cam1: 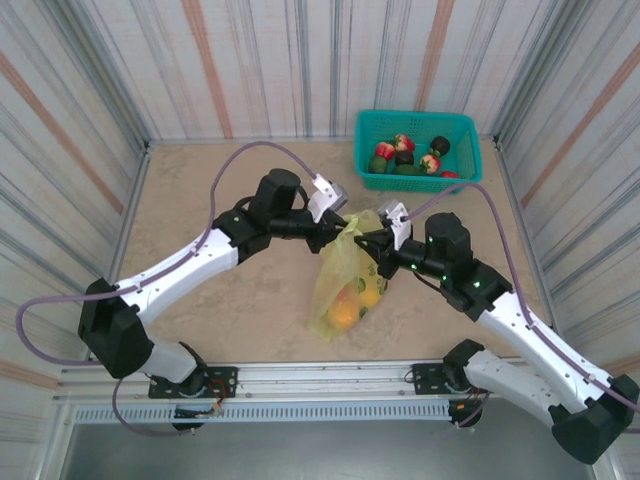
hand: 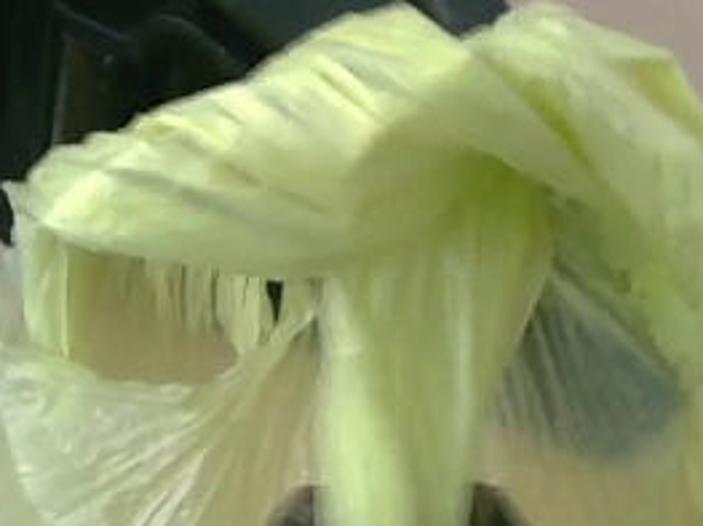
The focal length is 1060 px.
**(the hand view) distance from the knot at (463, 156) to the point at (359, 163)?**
I'd say 0.011 meters.

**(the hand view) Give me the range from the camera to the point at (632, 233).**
Roughly 0.097 meters.

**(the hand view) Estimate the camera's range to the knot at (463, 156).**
About 0.089 meters from the camera.

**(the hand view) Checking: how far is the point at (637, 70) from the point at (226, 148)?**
roughly 0.037 meters

